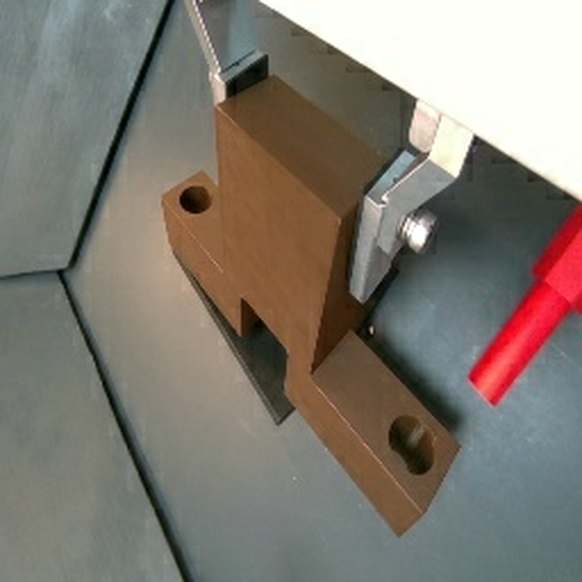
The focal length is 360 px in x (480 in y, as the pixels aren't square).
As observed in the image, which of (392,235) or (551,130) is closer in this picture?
(551,130)

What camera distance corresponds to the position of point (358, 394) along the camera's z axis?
158 mm

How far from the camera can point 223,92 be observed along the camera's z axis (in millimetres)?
135

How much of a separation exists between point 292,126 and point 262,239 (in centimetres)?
3.5

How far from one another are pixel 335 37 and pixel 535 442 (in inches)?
6.45

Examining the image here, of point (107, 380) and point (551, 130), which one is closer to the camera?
point (551, 130)

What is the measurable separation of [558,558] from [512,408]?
50 millimetres

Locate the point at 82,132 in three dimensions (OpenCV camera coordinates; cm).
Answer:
(-19.0, -11.2, 33.2)

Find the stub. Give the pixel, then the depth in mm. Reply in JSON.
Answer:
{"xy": [285, 217], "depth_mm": 127}

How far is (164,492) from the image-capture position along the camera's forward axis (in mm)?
292

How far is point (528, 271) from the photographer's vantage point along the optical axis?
0.546 feet

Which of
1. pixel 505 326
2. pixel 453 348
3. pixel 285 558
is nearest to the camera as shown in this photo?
pixel 505 326

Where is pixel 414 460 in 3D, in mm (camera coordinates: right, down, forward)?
(60, 58, 161)

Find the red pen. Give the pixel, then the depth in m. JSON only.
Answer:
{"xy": [528, 330], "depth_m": 0.152}

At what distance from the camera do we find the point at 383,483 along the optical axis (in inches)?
5.69

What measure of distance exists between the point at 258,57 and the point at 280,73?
113 mm

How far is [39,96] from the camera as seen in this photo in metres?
0.320

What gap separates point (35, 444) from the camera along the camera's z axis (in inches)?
12.03

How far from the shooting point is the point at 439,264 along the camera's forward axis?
0.188 m
